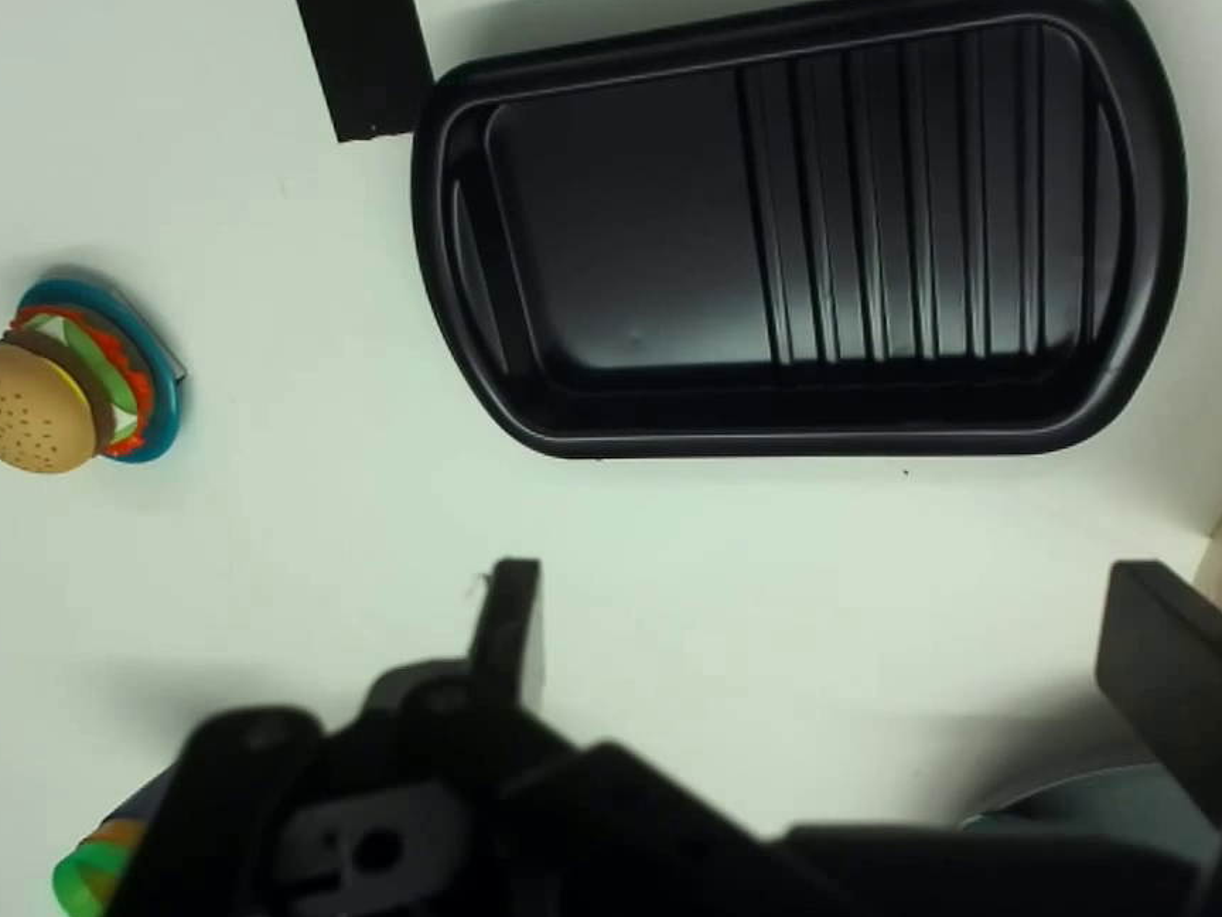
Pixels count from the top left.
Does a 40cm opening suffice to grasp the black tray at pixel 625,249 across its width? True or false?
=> true
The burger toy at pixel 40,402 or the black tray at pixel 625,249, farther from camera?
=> the burger toy
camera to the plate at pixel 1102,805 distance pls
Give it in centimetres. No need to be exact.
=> 43cm
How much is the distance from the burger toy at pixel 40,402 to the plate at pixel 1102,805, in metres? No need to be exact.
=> 0.50m
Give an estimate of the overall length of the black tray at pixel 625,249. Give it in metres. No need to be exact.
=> 0.26m
